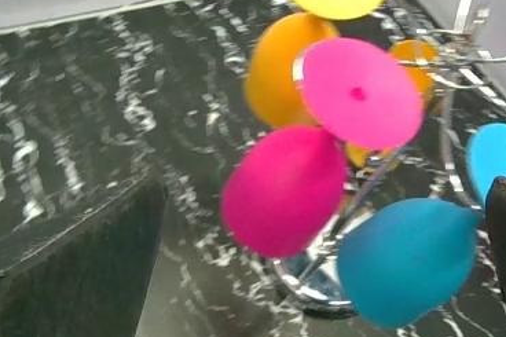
> gripper aperture needed for the pink disc at x=356, y=90? A rough figure will do.
roughly 77 millimeters
> How far from the camera would you say the pink disc at x=356, y=90 is? A rough figure will do.
roughly 310 millimeters
